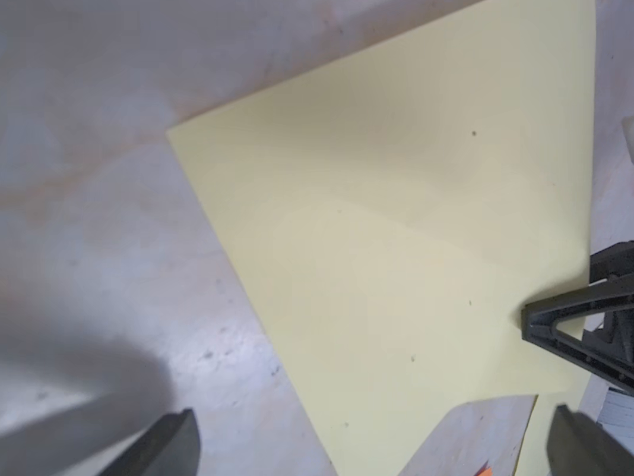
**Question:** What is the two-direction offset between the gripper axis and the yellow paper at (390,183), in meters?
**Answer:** right: 0.009 / up: 0.034

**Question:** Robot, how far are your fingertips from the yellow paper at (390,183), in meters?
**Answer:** 0.064

